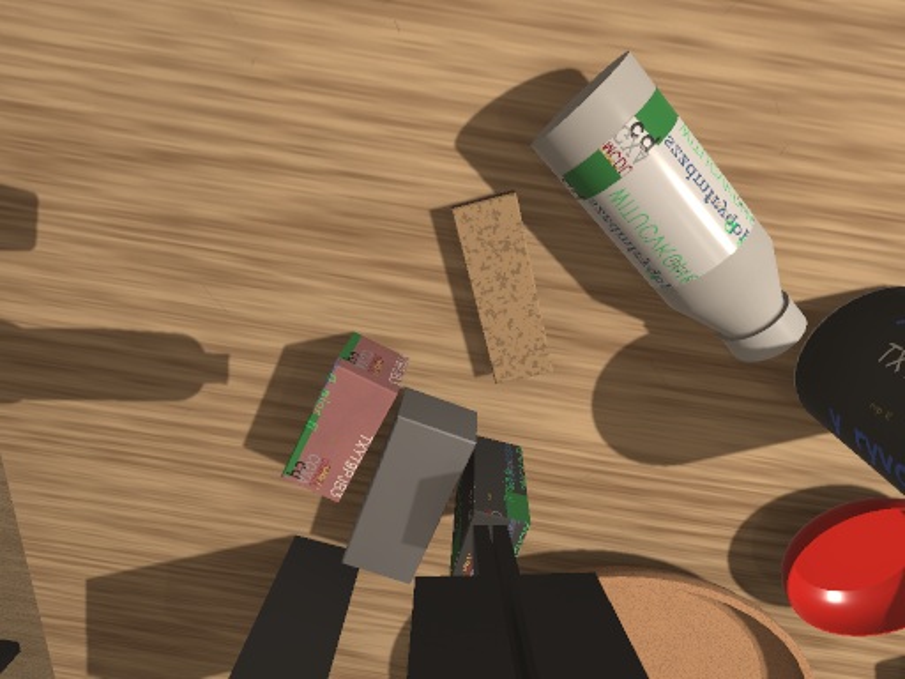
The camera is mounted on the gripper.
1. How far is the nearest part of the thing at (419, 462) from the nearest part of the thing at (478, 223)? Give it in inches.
0.9
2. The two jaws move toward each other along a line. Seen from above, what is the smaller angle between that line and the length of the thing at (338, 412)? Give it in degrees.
62
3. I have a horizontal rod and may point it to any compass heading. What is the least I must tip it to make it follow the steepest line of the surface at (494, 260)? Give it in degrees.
0
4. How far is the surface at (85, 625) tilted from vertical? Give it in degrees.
90
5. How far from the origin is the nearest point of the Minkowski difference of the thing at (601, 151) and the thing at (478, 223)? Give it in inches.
0.7
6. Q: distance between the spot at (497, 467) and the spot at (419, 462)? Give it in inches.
1.5
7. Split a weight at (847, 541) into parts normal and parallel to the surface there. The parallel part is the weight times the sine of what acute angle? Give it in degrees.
0
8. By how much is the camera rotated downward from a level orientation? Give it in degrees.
67
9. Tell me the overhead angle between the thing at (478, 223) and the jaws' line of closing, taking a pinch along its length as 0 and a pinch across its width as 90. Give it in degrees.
75
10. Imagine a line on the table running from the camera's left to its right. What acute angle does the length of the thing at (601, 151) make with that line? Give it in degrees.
46
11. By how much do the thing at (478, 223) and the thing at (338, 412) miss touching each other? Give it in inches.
1.6
